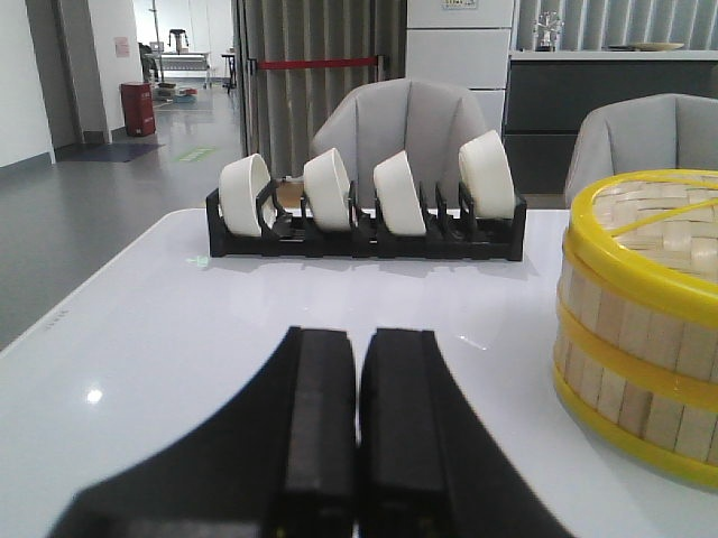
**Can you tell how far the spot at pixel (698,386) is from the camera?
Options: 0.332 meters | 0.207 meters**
0.332 meters

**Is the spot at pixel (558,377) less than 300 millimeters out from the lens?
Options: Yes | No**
No

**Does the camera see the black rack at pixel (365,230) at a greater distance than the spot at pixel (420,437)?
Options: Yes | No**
Yes

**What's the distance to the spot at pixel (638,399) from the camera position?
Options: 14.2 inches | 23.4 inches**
14.2 inches

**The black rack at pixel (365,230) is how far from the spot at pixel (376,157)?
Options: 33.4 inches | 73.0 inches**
33.4 inches

